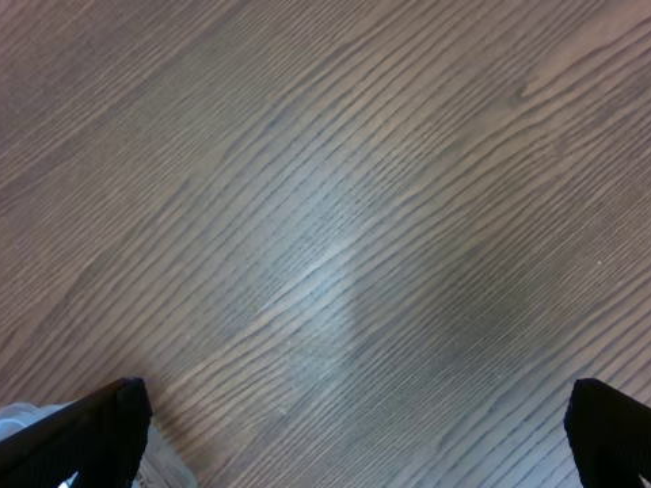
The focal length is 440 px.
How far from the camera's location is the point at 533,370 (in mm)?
326

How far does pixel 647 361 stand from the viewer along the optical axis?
0.316 m

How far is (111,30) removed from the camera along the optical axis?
14.86 inches

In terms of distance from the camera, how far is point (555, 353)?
325mm

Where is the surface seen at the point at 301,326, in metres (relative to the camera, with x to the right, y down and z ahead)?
(-0.018, 0.065, 0.349)

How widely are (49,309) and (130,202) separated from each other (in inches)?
4.40

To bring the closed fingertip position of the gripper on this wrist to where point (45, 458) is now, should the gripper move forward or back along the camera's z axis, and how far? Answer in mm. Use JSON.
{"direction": "back", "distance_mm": 25}

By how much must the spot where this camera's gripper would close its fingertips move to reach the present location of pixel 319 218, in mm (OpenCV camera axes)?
(-10, -54, 256)

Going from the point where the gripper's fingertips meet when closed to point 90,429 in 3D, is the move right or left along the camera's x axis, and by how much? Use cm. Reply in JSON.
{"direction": "left", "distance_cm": 4.7}

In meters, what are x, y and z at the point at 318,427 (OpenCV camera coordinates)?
(-0.005, 0.144, 0.345)

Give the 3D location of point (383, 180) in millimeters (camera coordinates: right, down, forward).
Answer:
(46, -50, 345)

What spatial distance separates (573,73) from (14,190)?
466mm

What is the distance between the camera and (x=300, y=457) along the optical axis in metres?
0.346

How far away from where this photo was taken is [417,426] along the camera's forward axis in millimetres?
336

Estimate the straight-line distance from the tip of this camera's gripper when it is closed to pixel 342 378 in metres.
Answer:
0.259

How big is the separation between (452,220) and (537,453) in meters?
0.189

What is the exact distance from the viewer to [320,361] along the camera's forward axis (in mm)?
347

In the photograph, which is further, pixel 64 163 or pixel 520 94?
pixel 64 163

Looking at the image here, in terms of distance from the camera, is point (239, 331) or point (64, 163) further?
point (64, 163)

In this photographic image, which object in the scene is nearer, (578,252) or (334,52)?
(578,252)

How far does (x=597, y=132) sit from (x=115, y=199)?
0.389m

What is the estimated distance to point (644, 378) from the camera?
316 millimetres

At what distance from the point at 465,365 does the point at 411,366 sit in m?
0.042

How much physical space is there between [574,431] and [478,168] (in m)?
0.275

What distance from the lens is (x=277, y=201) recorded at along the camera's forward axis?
355mm
